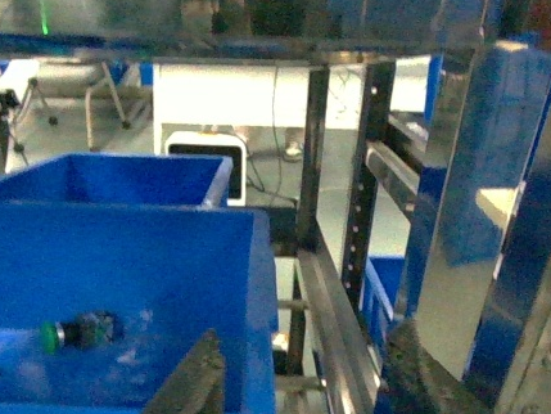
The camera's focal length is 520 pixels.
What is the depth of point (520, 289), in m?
0.328
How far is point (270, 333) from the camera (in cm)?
34.2
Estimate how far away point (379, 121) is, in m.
0.903
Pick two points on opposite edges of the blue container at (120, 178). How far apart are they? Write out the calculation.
Actual size ≈ 34.9 cm
Endpoints: (6, 175), (228, 182)
Size in pixels = sqrt((228 - 6)^2 + (182 - 175)^2) = 222 px
